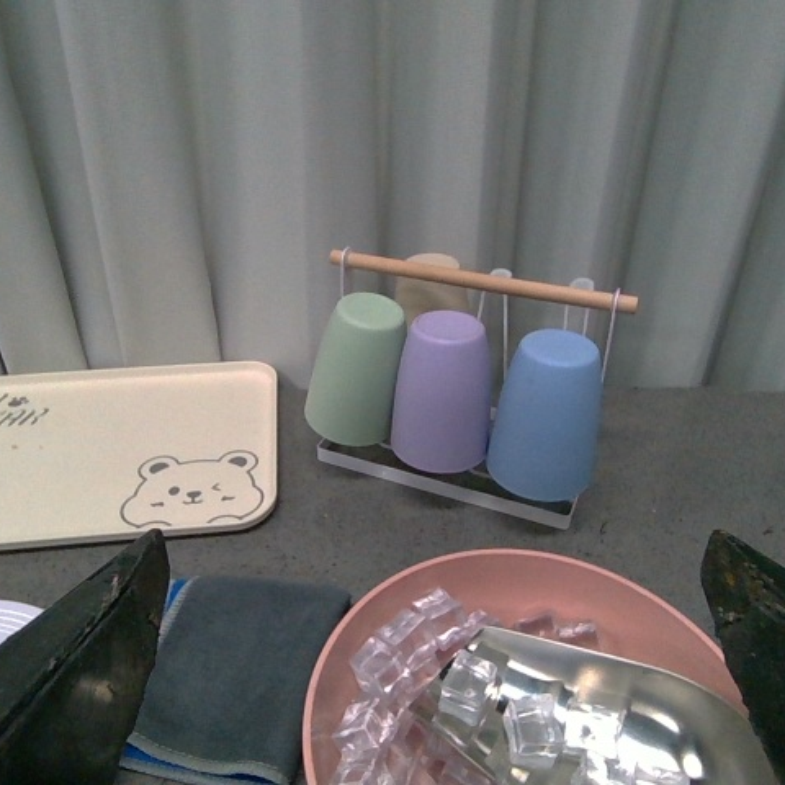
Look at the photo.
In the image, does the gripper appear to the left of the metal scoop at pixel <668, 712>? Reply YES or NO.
YES
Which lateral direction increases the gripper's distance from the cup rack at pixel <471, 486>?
Left
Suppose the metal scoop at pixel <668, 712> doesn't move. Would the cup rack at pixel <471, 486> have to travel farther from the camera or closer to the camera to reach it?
Closer
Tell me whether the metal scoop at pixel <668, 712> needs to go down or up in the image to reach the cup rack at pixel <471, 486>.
Up
